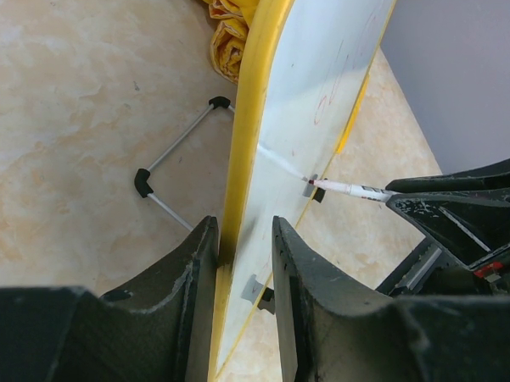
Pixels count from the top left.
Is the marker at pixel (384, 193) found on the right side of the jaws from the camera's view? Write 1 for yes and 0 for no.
1
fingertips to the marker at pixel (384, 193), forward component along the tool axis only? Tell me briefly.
About 93 millimeters along the axis.
